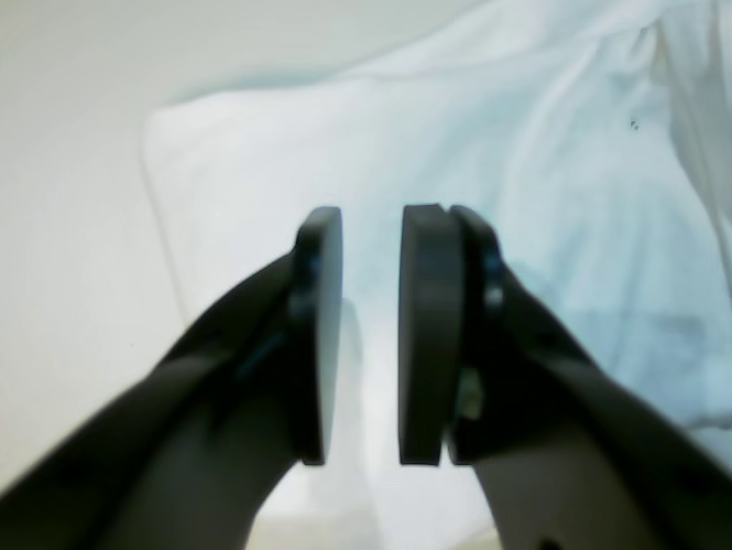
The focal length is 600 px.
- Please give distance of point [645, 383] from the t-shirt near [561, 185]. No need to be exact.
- Roughly 7 cm
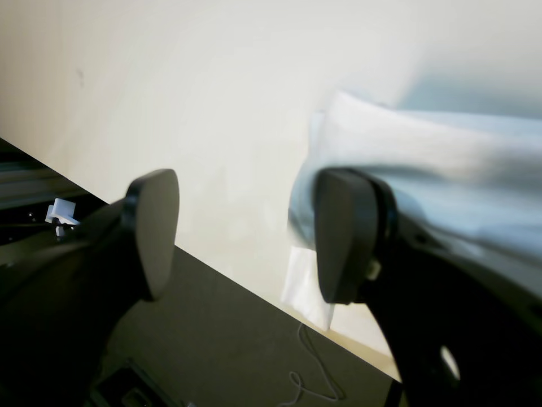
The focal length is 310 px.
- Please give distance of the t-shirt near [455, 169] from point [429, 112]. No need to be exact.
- Roughly 3 cm
